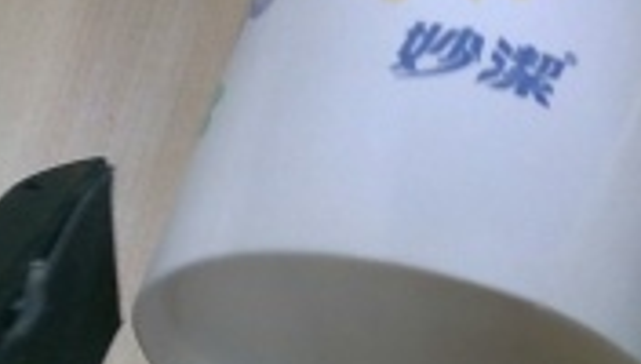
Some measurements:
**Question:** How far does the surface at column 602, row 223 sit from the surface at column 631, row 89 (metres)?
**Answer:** 0.016 m

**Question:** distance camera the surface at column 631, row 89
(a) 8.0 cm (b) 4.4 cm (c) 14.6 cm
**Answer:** a

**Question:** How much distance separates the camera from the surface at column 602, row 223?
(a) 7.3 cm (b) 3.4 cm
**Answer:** a

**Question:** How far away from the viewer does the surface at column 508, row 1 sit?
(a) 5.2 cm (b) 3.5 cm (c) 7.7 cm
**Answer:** c

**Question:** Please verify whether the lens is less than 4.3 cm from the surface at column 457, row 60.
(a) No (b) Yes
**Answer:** a

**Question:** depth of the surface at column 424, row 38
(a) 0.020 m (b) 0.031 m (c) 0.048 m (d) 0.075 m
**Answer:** d

